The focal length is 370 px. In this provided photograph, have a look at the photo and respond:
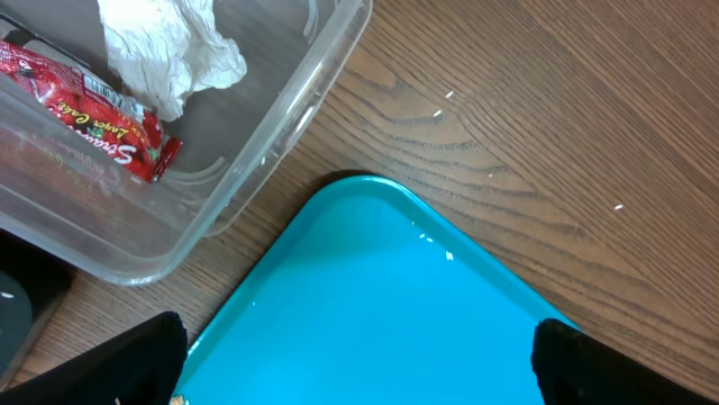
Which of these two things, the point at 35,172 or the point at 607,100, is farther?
the point at 607,100

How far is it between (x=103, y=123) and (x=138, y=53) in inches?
1.76

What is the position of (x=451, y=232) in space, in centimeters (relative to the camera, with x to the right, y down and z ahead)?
(6.2, 1.9, 25.1)

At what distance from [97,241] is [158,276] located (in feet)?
0.103

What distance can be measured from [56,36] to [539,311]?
365mm

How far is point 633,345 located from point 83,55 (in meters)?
0.452

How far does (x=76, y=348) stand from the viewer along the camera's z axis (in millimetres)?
241

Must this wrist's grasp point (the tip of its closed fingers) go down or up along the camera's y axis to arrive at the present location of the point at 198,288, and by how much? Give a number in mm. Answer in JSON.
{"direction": "down", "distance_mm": 23}

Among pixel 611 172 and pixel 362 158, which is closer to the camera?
pixel 362 158

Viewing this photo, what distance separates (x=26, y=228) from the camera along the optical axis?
0.125 metres

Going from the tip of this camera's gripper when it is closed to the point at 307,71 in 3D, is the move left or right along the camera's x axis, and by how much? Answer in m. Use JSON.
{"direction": "left", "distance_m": 0.018}

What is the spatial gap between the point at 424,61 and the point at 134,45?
0.546 ft

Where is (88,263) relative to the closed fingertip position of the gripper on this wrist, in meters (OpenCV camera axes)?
(-0.097, -0.012, 0.035)

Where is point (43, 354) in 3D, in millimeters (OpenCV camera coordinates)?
(-210, 100, 239)

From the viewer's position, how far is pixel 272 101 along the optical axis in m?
0.228

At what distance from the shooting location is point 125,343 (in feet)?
0.240

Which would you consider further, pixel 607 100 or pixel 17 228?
pixel 607 100

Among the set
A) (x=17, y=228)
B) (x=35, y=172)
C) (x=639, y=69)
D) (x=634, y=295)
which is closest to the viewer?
(x=17, y=228)

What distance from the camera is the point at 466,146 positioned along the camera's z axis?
0.255 metres

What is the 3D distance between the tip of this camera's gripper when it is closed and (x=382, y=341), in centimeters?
18.6

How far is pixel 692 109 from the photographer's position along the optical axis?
0.275 meters

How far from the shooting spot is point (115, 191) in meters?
0.223

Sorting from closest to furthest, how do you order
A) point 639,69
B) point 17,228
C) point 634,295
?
point 17,228
point 639,69
point 634,295

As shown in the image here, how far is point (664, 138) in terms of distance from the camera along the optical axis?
0.905 ft

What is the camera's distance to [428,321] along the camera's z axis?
270mm

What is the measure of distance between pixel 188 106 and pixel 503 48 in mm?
210

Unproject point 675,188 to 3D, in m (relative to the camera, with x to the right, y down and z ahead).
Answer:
(0.248, -0.012, 0.284)
